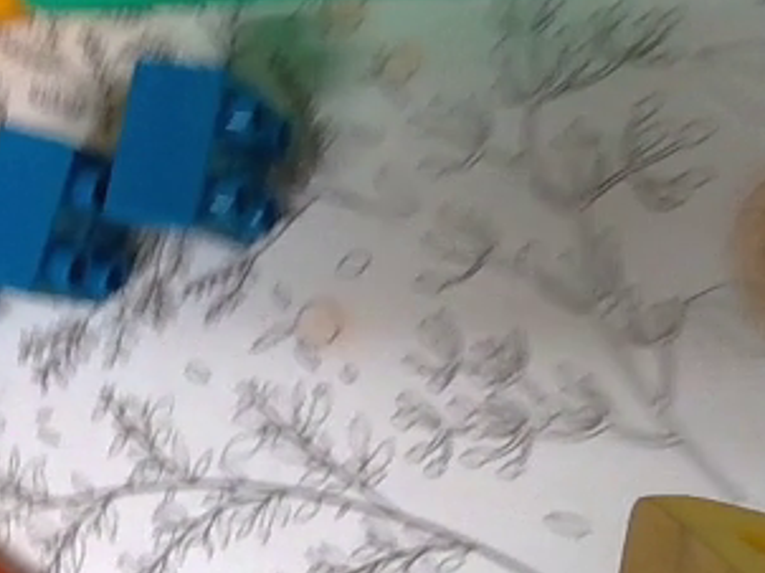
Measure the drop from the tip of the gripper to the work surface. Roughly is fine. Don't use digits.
ten centimetres

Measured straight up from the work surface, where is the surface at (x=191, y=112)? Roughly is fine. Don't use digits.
three centimetres

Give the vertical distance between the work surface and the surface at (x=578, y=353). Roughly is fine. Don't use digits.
zero centimetres

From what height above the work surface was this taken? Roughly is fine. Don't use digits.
twenty centimetres

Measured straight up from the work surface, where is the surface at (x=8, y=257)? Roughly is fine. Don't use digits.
three centimetres

